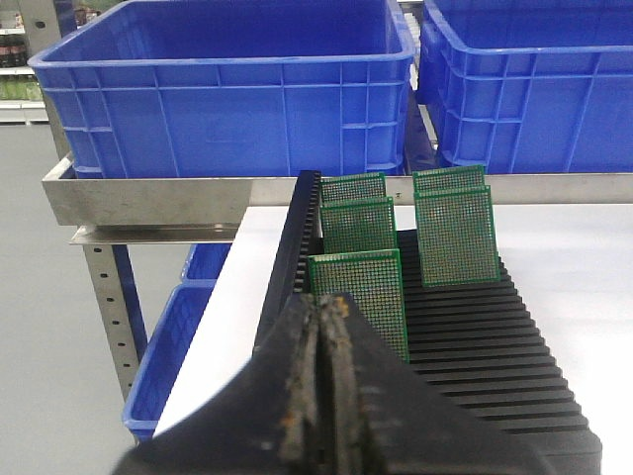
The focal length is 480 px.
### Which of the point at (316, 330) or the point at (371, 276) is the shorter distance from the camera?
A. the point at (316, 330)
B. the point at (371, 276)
A. the point at (316, 330)

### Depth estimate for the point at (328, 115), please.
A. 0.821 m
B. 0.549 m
B. 0.549 m

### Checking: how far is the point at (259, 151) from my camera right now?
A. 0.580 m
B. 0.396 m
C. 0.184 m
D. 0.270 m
A. 0.580 m

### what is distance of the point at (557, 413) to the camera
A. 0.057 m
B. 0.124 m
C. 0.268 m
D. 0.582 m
C. 0.268 m

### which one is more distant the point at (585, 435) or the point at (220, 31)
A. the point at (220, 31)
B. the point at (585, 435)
A. the point at (220, 31)

